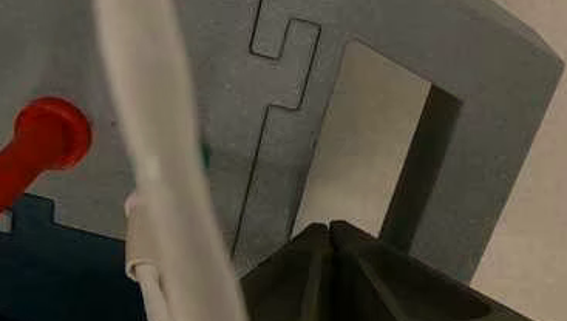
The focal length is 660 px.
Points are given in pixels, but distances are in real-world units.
range the point at [394, 303] to the point at [113, 241]	6.4 cm
closer to viewer the point at [458, 153] vs the point at [462, 318]	the point at [462, 318]
the point at [113, 241] vs the point at [394, 303] nearer	the point at [394, 303]
depth reading for the point at [101, 223]	13.2 cm
the point at [526, 195] to the point at [462, 318] straight line	13.4 cm
